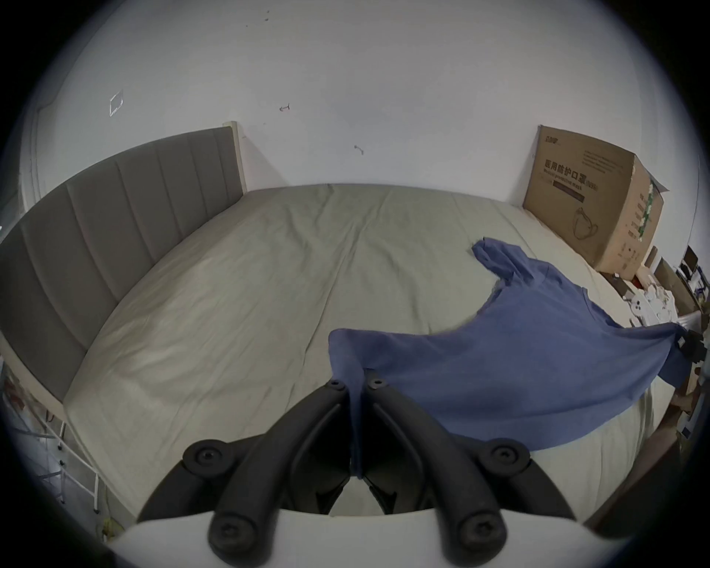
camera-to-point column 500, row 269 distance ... 0.385 metres.
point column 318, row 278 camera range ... 0.372 metres.
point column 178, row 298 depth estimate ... 0.329 metres.
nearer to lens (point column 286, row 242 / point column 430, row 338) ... Point column 430, row 338.
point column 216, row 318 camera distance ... 0.295 metres.
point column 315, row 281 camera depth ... 0.366 metres.
